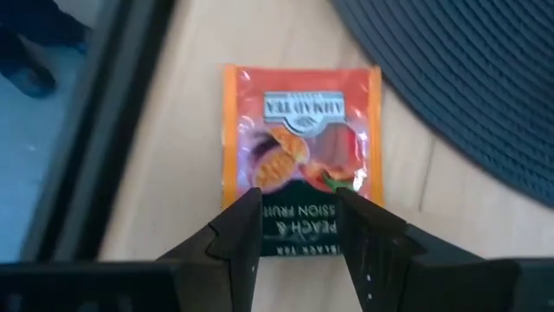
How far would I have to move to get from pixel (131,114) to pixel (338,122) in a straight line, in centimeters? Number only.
8.4
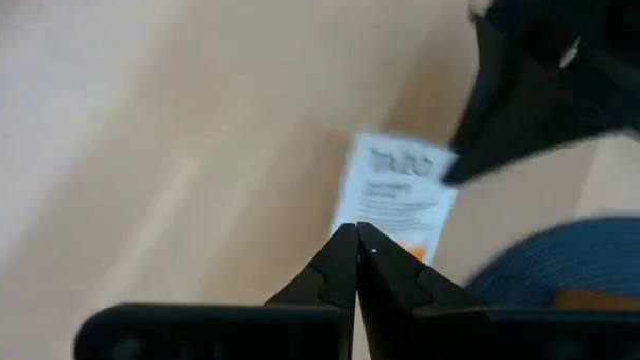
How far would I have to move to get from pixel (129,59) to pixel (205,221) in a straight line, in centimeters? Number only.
9.9
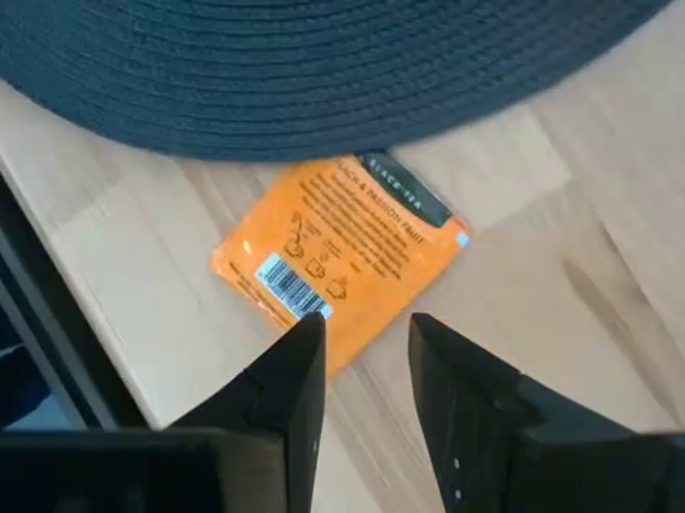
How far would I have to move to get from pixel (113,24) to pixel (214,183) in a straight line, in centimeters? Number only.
7.1
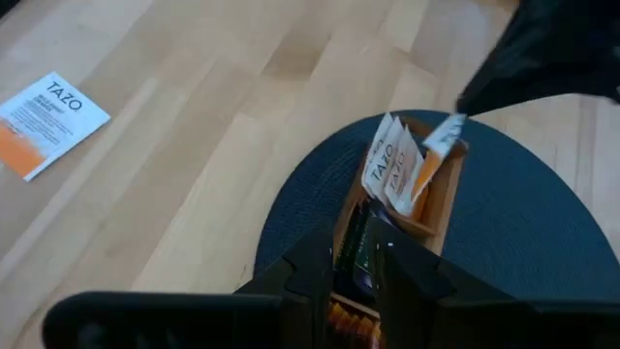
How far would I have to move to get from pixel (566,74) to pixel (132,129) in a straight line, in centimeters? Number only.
32.6
